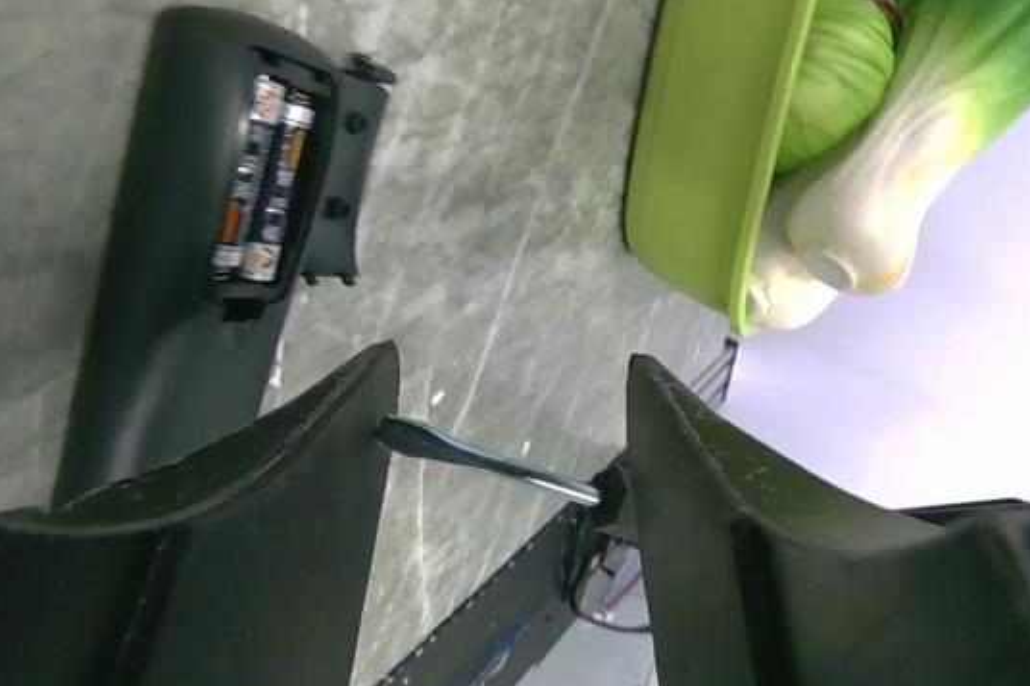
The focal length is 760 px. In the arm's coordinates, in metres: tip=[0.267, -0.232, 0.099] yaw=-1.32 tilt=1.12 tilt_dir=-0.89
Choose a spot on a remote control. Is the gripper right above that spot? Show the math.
Remote control: pixel (171, 329)
Where the gripper would land: (263, 283)
Gap right in the image ≈ -0.023 m
Gap up in the image ≈ -0.001 m
Image right, in the arm's axes = (cos(yaw), sin(yaw)) = (cos(-1.32), sin(-1.32)) = (0.248, -0.969)
Image up, in the arm's axes = (-sin(yaw), cos(yaw)) = (0.969, 0.248)
Move = gap right × image right + gap up × image up = -0.023 × (0.248, -0.969) + (-0.001) × (0.969, 0.248) = (-0.007, 0.022) m
New position = tip + move = (0.267, -0.232) + (-0.007, 0.022) = (0.260, -0.210) m
Length of the move = √((-0.007)² + 0.022²) = 0.023 m
Lined up (within 0.02 m)? 0.023 ≥ 0.02, so no
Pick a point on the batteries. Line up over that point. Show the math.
Batteries: pixel (254, 175)
Where the gripper would land: (263, 283)
Gap right in the image ≈ 0.003 m
Gap up in the image ≈ 0.027 m
Image right, in the arm's axes = (cos(yaw), sin(yaw)) = (cos(-1.32), sin(-1.32)) = (0.248, -0.969)
Image up, in the arm's axes = (-sin(yaw), cos(yaw)) = (0.969, 0.248)
Move = gap right × image right + gap up × image up = 0.003 × (0.248, -0.969) + 0.027 × (0.969, 0.248) = (0.027, 0.004) m
New position = tip + move = (0.267, -0.232) + (0.027, 0.004) = (0.294, -0.228) m
Length of the move = √(0.027² + 0.004²) = 0.027 m
Lined up before moving (within 0.02 m)? 0.027 ≥ 0.02, so no
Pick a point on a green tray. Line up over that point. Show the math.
Green tray: pixel (690, 100)
Where the gripper would land: (263, 283)
Gap right in the image ≈ 0.249 m
Gap up in the image ≈ -0.011 m (as if seen from straight overhead; perspective puts the point's pixel above the landing spot)
Image right, in the arm's axes = (cos(yaw), sin(yaw)) = (cos(-1.32), sin(-1.32)) = (0.248, -0.969)
Image up, in the arm's axes = (-sin(yaw), cos(yaw)) = (0.969, 0.248)
Move = gap right × image right + gap up × image up = 0.249 × (0.248, -0.969) + (-0.011) × (0.969, 0.248) = (0.051, -0.244) m
New position = tip + move = (0.267, -0.232) + (0.051, -0.244) = (0.318, -0.476) m
Length of the move = √(0.051² + (-0.244)²) = 0.249 m
Lined up before moving (within 0.02 m)? 0.249 ≥ 0.02, so no
